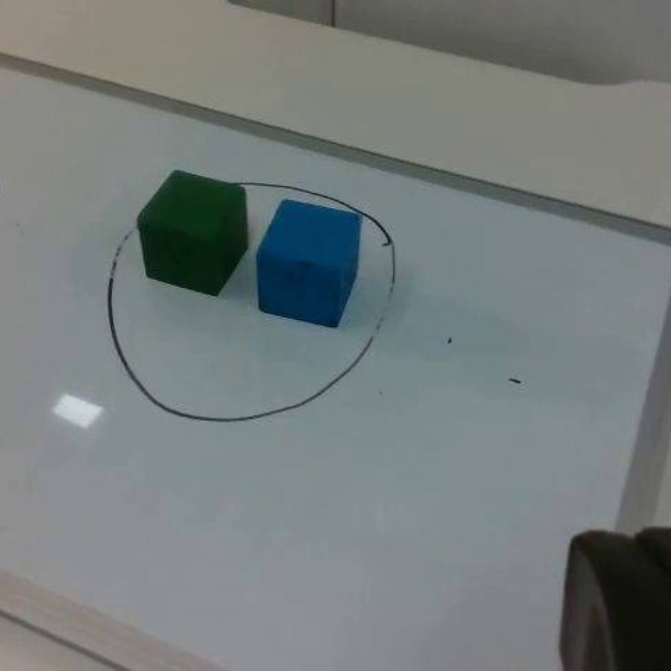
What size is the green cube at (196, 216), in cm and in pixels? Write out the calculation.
True size ≈ 6.6 cm
Edge pixels: (179, 285), (206, 178)
Apparent size = √((206 - 179)² + (285 - 178)²) = 110 px
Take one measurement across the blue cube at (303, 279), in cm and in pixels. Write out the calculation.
True size ≈ 6.7 cm
Edge pixels: (295, 319), (318, 206)
Apparent size = √((318 - 295)² + (319 - 206)²) = 115 px
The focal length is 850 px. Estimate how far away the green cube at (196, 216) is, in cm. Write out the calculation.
Distance = focal length · true size / apparent size = 850 · 6.6 / 110 = 51.0 cm
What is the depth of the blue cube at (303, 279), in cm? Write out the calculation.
Distance = focal length · true size / apparent size = 850 · 6.7 / 115 = 49.5 cm
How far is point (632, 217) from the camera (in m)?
0.582
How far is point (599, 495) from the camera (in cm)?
43.0
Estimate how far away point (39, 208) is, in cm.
56.9
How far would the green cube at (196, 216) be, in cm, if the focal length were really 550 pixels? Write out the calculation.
Distance = focal length · true size / apparent size = 550 · 6.6 / 110 = 33.0 cm
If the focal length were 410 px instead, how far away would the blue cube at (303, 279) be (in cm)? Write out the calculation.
Distance = focal length · true size / apparent size = 410 · 6.7 / 115 = 23.9 cm
